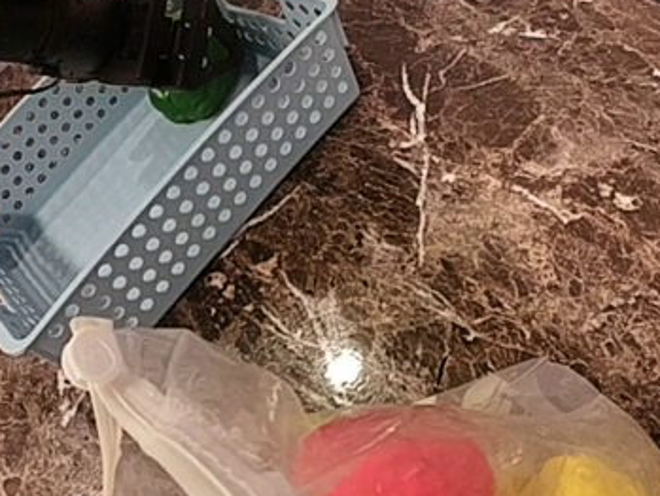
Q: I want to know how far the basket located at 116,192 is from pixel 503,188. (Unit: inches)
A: ~11.5 inches
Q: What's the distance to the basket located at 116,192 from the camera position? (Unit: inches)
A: ~19.2 inches
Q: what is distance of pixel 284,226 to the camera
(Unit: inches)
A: ~16.4 inches
